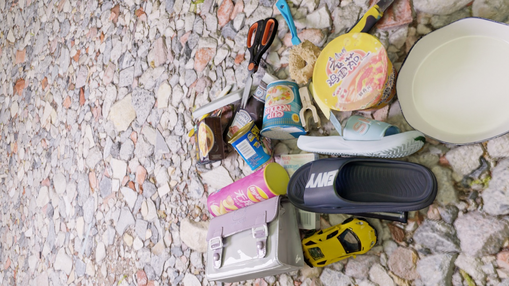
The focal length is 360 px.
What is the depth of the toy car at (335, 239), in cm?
69.5
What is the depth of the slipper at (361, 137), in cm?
67.1
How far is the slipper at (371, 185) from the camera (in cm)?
65.3
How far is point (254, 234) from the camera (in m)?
0.696
